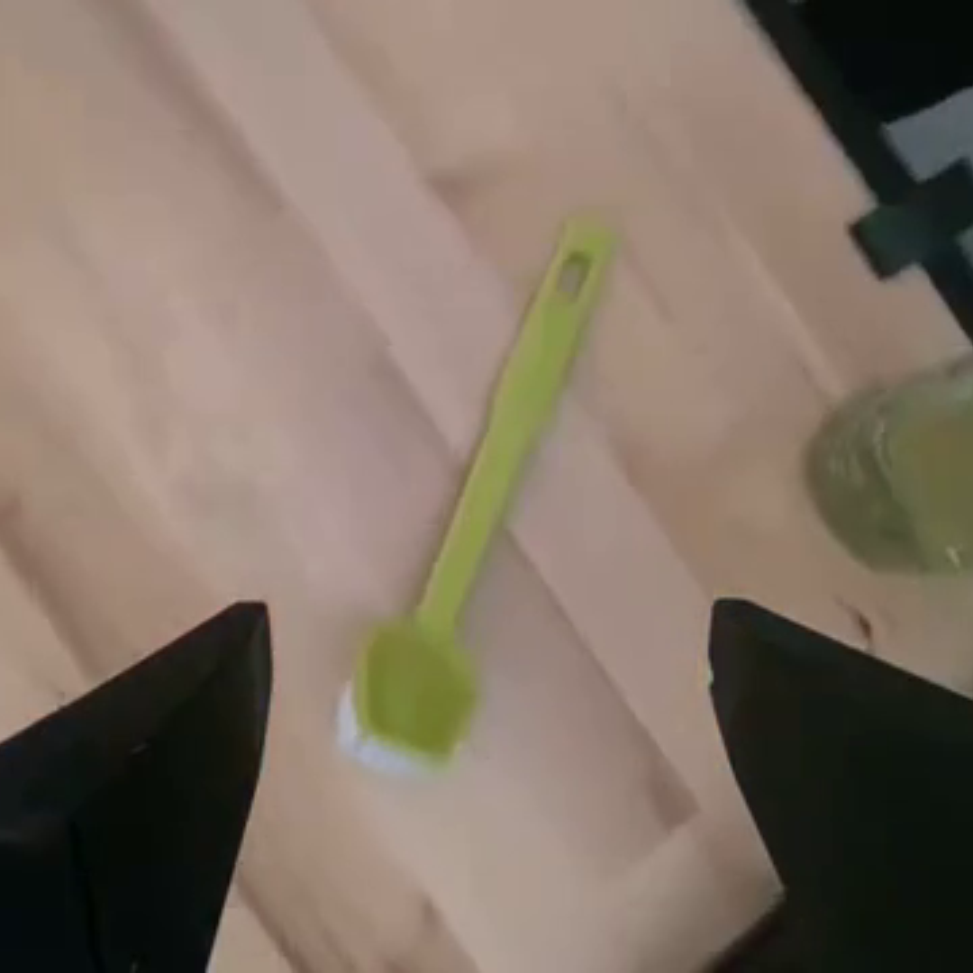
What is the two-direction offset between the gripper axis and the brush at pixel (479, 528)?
right by 1.0 cm and down by 5.5 cm
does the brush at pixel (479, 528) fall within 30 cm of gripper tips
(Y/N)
Y
